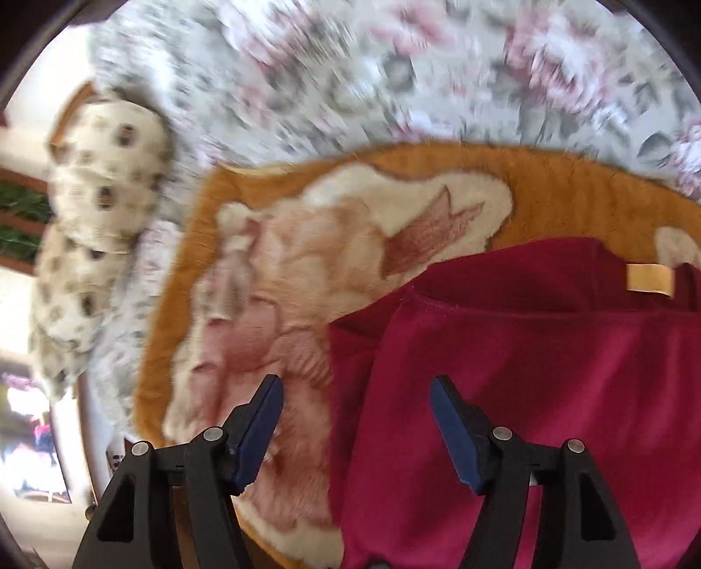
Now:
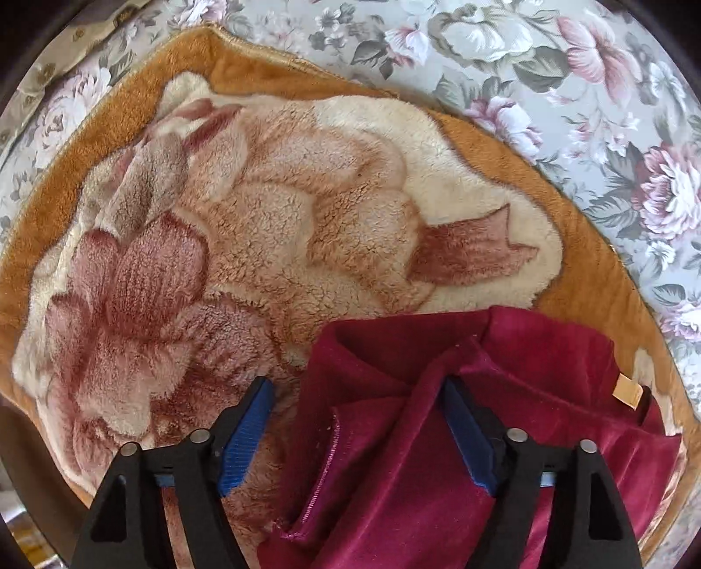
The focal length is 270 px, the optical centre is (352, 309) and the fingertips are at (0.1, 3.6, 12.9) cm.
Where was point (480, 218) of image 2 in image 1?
[423, 211]
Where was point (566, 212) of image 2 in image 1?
[501, 157]
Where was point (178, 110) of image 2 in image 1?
[234, 231]
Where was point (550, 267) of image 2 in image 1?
[500, 210]
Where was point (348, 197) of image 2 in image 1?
[339, 245]
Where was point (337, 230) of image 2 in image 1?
[338, 267]
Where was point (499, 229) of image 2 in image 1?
[441, 209]
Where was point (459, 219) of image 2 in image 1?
[409, 221]
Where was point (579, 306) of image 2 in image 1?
[545, 225]
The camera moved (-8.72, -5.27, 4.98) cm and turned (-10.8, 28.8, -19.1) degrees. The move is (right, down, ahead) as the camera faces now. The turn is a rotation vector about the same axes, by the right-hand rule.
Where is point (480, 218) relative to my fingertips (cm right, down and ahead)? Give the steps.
In image 1: (423, 211)
Lens distortion: significant, but it mostly cancels in the depth
With the camera's turn undone = (423, 211) rotated by (10.8, -28.8, 19.1) degrees = (326, 161)
Shift in x = 326 - 480 = -154 px
Pixels from centre = 326 - 352 = -26 px
Depth = (focal length · move right - pixels from centre · move ahead) / shift = (270 · (-8.72) - (-26) · 4.98) / (-154) = (-2354.4 - (-129.48)) / (-154) = -2224.92 / (-154) = 14.4 cm
Right of the camera ≈ 7.8 cm
Down from the camera ≈ -5.5 cm
Offset = (right, down, depth) - fingertips = (7.8, -5.5, 14.4) - (0.1, 3.6, 12.9) = (7.7, -9.1, 1.5) cm
Is that point where the fingertips would close? no
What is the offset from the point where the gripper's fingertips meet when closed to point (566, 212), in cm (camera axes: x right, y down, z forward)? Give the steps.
In image 1: (501, 157)
Lens distortion: too large to triangulate
Depth by eye ≈ 14.1 cm
Right of the camera ≈ 15.6 cm
Down from the camera ≈ -7.1 cm
Offset = (right, down, depth) - fingertips = (15.6, -7.1, 14.1) - (0.1, 3.6, 12.9) = (15.5, -10.7, 1.2) cm
Is that point where the fingertips would close? no
